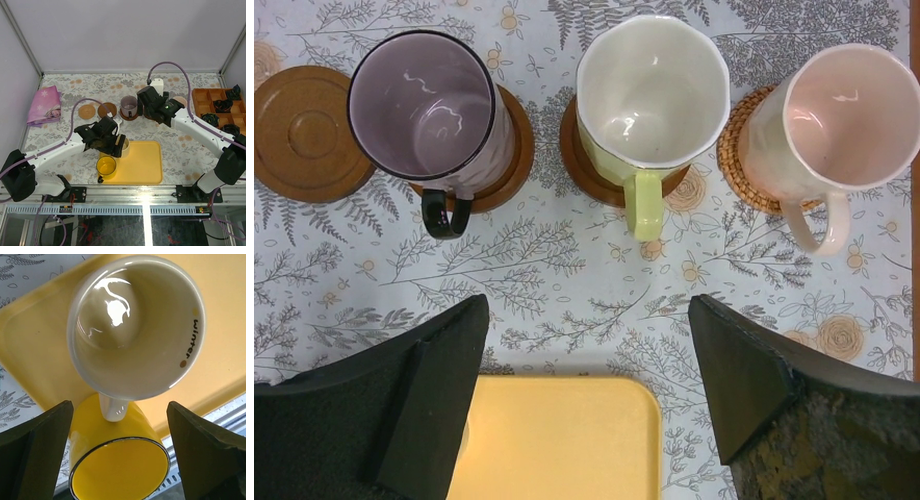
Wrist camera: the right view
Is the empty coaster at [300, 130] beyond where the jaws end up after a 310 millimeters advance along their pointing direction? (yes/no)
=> no
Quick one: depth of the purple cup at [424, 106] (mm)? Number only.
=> 306
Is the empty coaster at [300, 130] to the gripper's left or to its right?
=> left
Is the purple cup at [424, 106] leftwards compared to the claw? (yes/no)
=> yes
